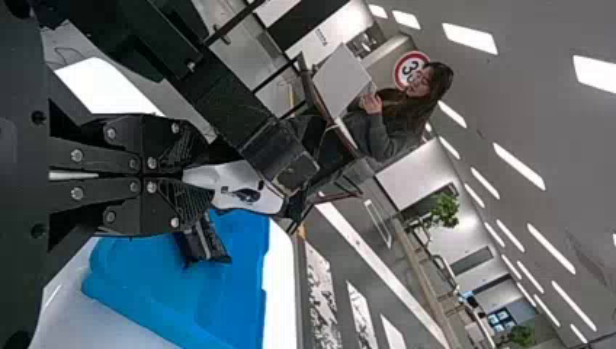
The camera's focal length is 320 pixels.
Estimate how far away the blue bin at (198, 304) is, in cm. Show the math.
True size ≈ 23.7 cm
Opposite edges: (86, 279), (260, 279)
Size in the image = 260 − 86 = 174 px
Distance from the camera = focal length × true size ÷ size in the image = 320 × 23.7 ÷ 174 = 43.6 cm
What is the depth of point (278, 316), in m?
0.608
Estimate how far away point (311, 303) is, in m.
2.361
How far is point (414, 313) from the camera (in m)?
4.996
